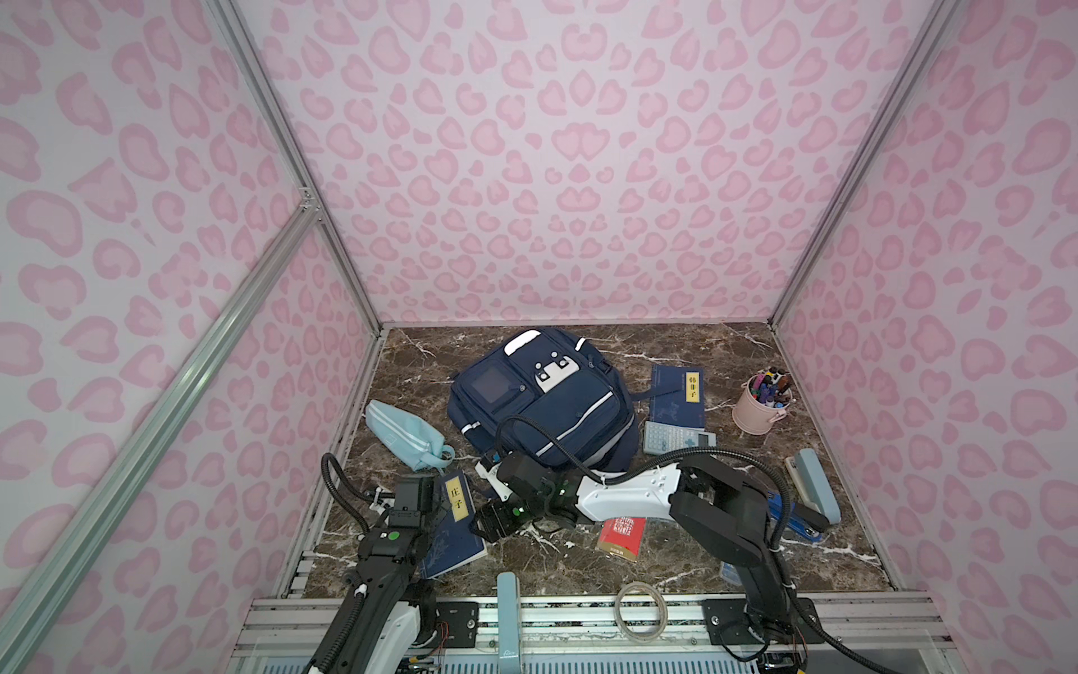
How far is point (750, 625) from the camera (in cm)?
73.3
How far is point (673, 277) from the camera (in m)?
1.156
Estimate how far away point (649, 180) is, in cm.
95.1
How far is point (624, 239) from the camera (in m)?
1.066
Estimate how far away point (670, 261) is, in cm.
112.0
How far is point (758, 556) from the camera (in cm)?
48.6
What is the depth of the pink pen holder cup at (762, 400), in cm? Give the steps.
Edge pixels: (737, 426), (788, 375)
True span ≈ 16.5 cm
Span in pixels = √((788 − 737)² + (426 − 375)²) = 72 px
Focal length ≈ 420 px
Depth = focal length × true span ÷ span in pixels = 420 × 16.5 ÷ 72 = 96.2 cm
